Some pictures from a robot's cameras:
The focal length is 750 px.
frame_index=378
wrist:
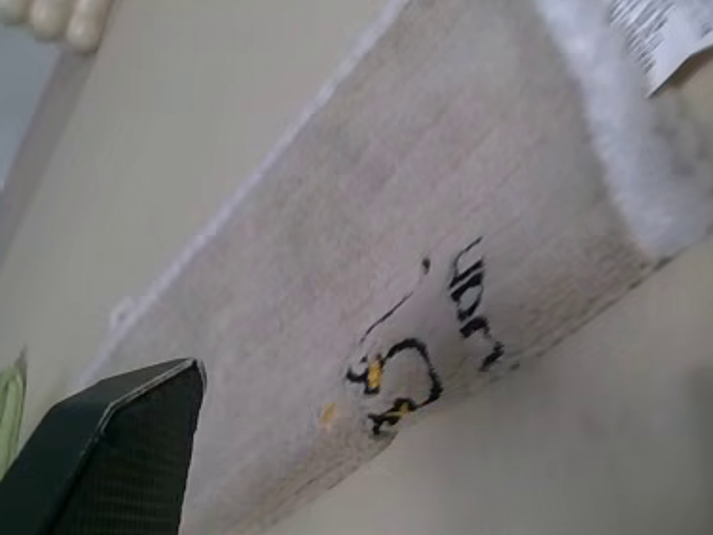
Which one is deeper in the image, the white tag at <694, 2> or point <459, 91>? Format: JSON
{"value": "point <459, 91>"}
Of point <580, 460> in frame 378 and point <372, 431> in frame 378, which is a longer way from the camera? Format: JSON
{"value": "point <372, 431> in frame 378"}
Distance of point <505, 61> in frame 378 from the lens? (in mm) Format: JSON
{"value_mm": 159}
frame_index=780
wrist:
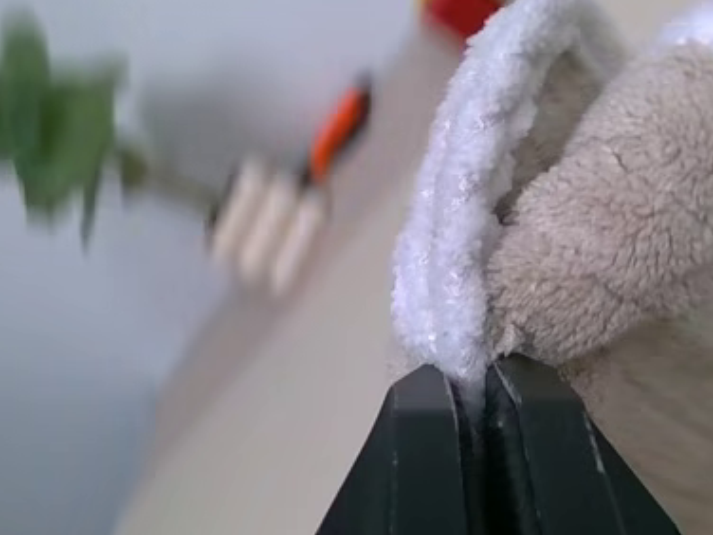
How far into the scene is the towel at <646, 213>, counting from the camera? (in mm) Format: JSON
{"value_mm": 96}
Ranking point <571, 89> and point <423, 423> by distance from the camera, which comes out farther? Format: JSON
{"value": "point <571, 89>"}
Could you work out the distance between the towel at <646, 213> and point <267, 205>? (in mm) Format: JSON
{"value_mm": 549}
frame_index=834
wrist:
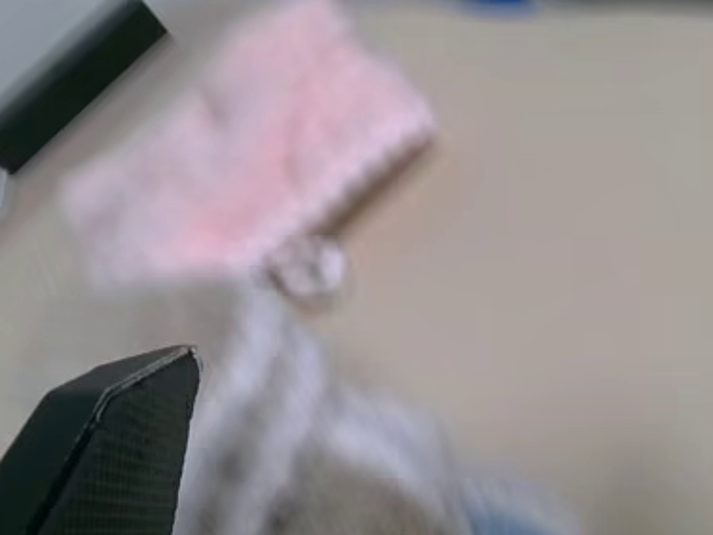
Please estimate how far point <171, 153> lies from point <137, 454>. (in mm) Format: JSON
{"value_mm": 244}
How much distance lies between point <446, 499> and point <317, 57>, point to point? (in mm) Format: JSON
{"value_mm": 221}
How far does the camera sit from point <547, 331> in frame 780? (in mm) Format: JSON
{"value_mm": 93}
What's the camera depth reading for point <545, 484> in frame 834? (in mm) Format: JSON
{"value_mm": 149}
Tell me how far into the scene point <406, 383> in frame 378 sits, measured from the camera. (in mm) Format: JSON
{"value_mm": 158}
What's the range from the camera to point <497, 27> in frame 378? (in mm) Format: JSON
{"value_mm": 164}
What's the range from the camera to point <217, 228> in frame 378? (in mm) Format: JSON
{"value_mm": 268}
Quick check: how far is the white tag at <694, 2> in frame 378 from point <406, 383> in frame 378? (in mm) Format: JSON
{"value_mm": 89}
